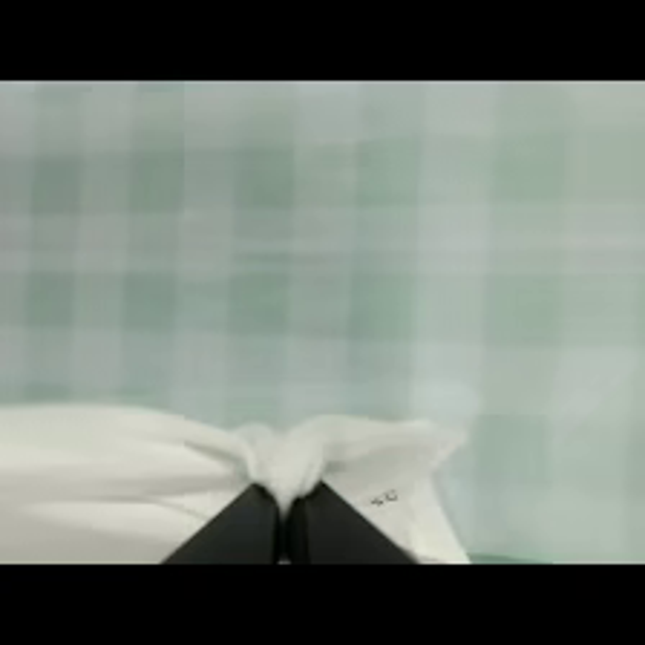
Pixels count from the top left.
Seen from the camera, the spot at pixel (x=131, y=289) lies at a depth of 44.8 cm.
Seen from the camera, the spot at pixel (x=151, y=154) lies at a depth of 45.1 cm.
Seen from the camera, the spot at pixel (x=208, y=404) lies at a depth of 43.4 cm.
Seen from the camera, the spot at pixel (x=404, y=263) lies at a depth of 40.1 cm.
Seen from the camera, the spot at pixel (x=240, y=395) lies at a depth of 42.7 cm.
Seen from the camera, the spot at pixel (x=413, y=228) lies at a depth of 40.0 cm.
